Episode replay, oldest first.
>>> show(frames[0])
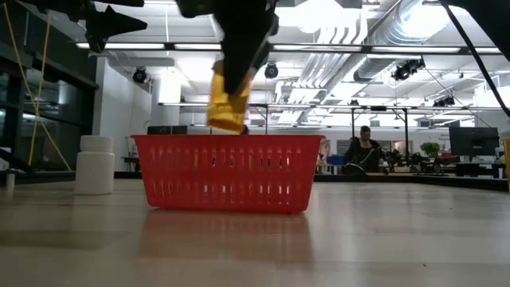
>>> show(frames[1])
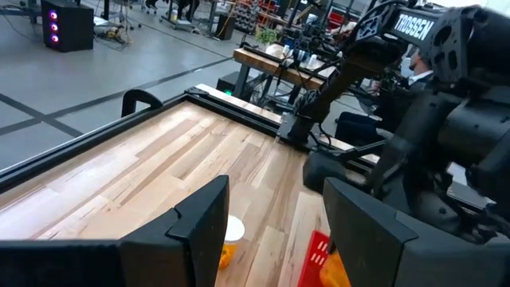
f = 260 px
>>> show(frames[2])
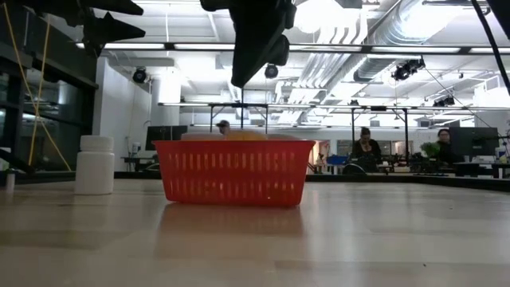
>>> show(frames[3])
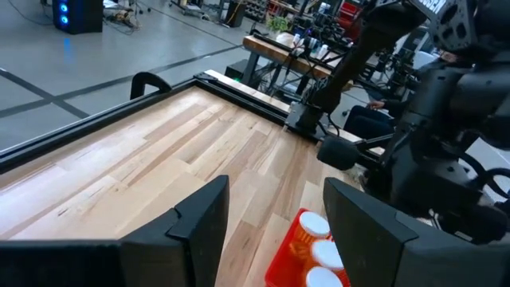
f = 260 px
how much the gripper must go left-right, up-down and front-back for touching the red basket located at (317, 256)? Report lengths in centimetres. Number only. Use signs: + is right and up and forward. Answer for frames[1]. (7.0, -20.5, 17.9)
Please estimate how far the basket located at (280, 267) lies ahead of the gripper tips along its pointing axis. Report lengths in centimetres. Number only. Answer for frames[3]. 15.6
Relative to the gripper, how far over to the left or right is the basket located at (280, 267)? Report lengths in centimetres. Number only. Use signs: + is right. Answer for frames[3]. 2.0
